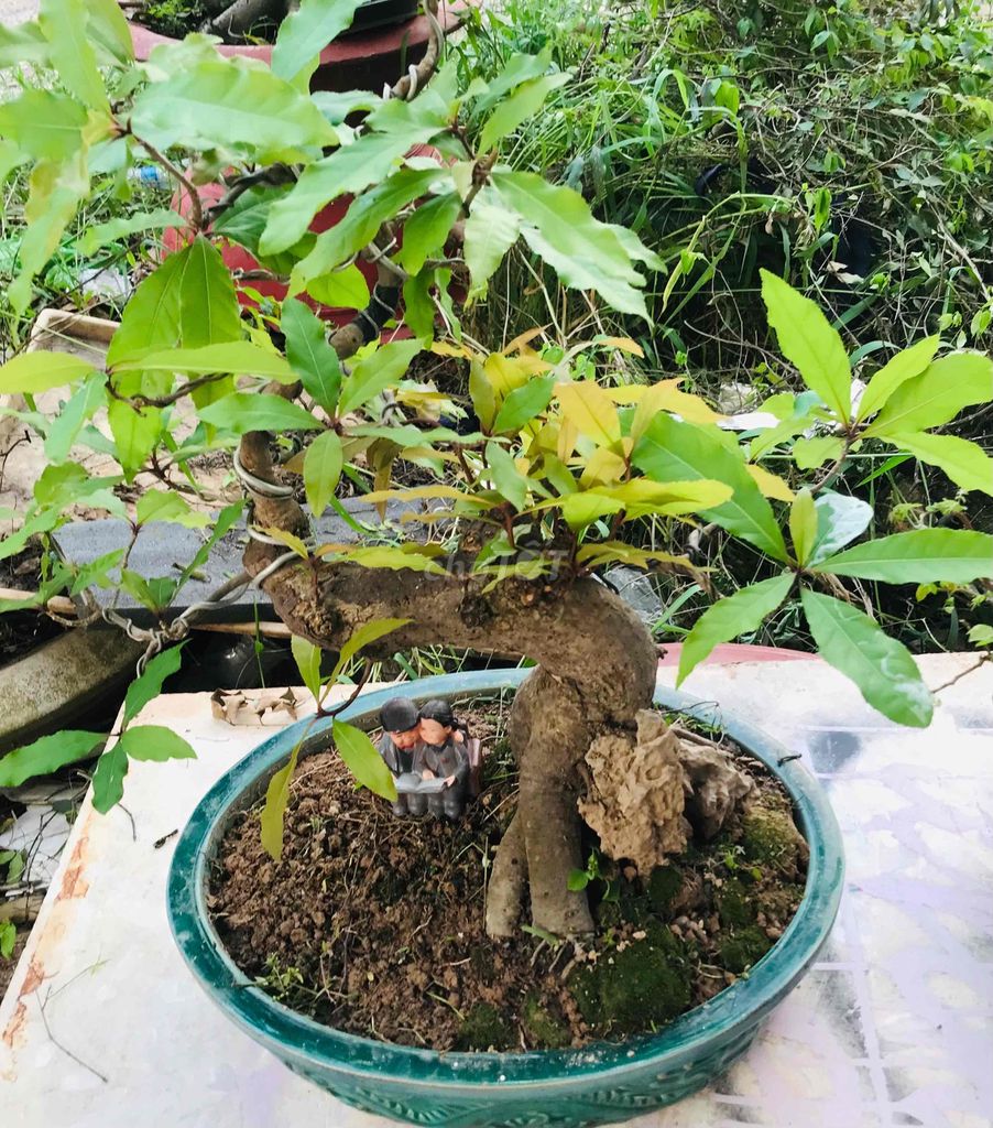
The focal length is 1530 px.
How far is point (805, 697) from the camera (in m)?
1.06
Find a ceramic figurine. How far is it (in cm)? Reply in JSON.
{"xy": [400, 746], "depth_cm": 81.3}
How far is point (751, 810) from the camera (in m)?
0.82
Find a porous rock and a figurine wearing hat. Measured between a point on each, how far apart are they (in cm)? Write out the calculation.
Porous rock: pixel (636, 793), depth ≈ 75.1 cm
Figurine wearing hat: pixel (444, 758), depth ≈ 80.7 cm
Offset in the image plane ≈ 9.7 cm
Depth offset = 80.7 − 75.1 = 5.6 cm
Straight-line distance = √(offset in the image plane² + depth offset²) = √(9.7² + 5.6²) = 11.2 cm
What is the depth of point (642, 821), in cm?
75.4
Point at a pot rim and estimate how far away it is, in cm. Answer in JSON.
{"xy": [489, 1064], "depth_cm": 70.6}
